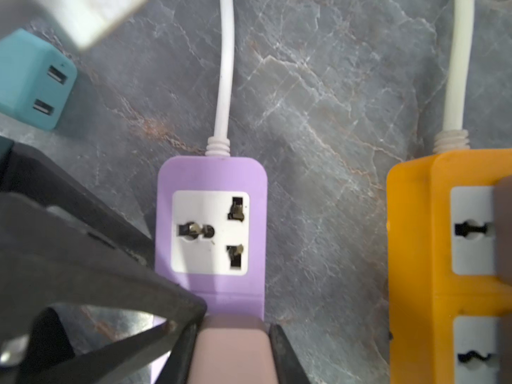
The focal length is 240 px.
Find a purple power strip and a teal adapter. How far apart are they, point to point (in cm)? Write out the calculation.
Purple power strip: at (231, 293), depth ≈ 10.2 cm
Teal adapter: at (19, 77), depth ≈ 11.8 cm
Difference in the image plane ≈ 14.1 cm
Depth difference = 11.8 − 10.2 = 1.6 cm
Straight-line distance = √(difference in the image plane² + depth difference²) = √(14.1² + 1.6²) = 14.2 cm
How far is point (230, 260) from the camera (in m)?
0.10
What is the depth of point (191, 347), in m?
0.08
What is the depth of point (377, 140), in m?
0.13
